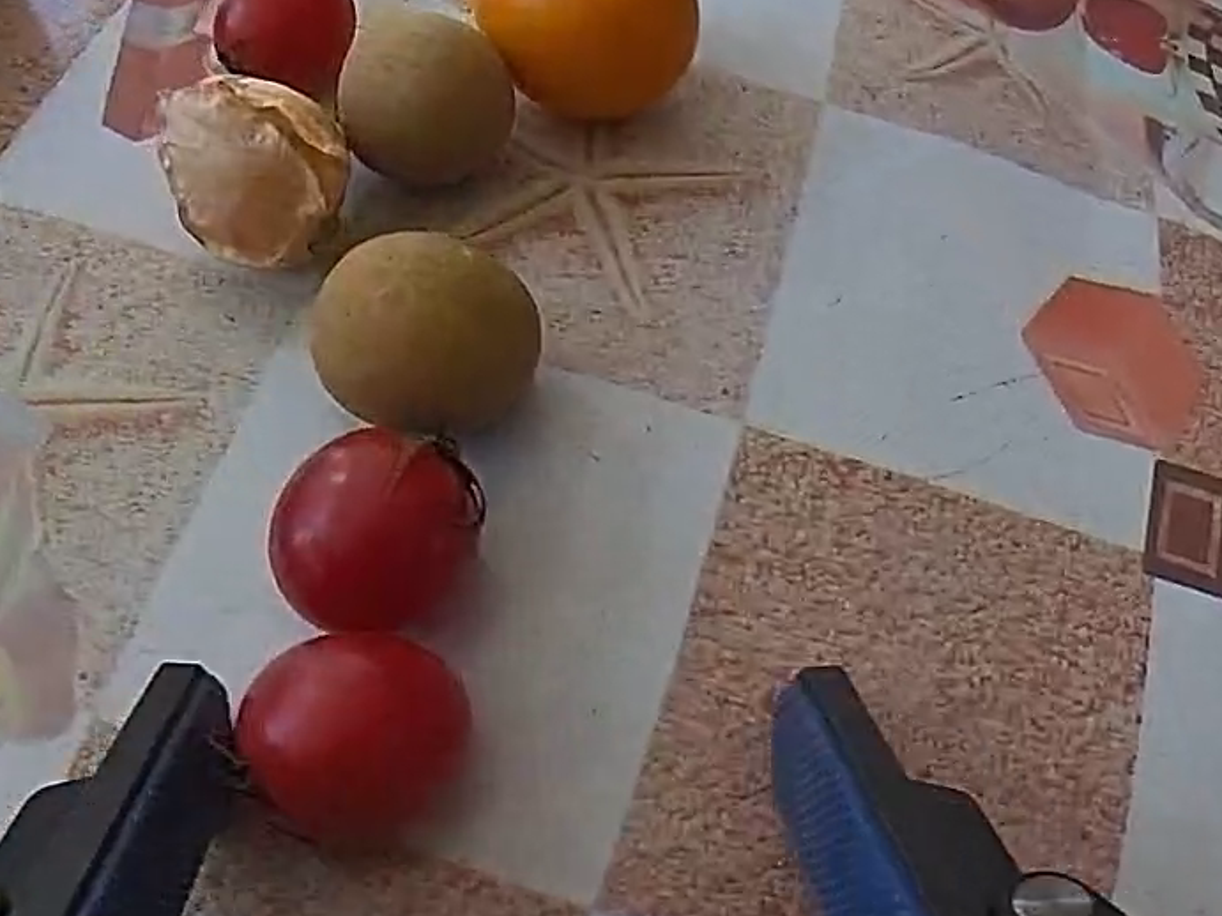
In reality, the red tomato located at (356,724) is 2.3 centimeters wide.
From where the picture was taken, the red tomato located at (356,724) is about 10.4 centimeters away.
